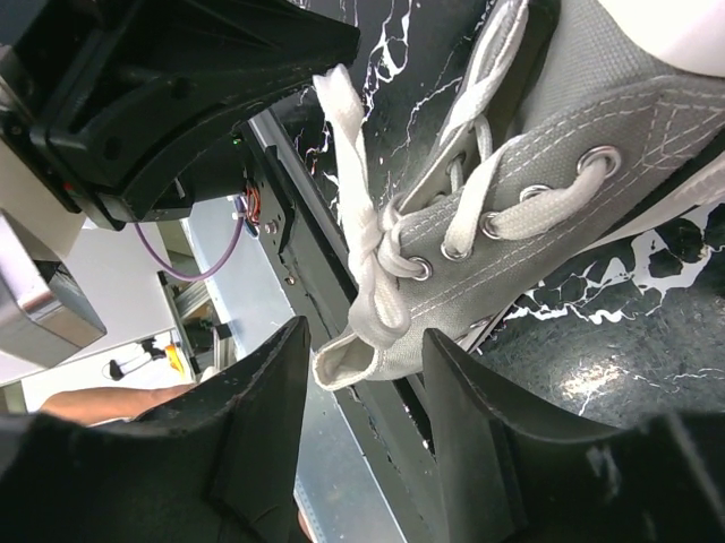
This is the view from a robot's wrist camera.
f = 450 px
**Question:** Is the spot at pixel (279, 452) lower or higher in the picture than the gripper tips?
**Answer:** lower

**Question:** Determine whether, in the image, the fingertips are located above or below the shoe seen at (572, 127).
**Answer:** below

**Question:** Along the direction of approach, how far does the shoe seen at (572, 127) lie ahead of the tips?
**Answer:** 0.006 m

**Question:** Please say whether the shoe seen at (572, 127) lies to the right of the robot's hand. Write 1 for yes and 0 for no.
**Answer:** 1

